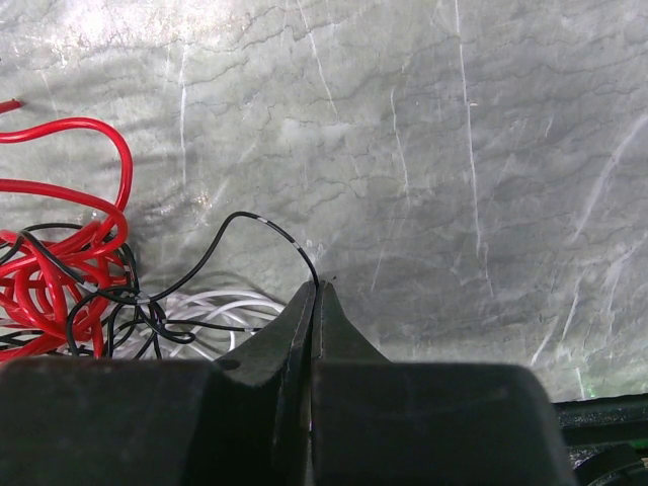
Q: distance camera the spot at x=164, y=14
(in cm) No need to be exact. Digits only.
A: 12
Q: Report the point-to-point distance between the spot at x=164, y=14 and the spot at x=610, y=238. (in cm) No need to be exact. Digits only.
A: 17
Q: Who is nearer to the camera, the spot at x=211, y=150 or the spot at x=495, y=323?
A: spot at x=211, y=150
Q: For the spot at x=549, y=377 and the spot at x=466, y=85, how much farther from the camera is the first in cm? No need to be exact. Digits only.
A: 4
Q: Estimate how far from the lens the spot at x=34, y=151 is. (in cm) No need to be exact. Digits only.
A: 13
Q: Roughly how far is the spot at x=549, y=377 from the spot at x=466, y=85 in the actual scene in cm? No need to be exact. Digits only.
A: 13
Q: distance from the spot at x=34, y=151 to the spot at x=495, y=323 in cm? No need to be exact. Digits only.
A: 18
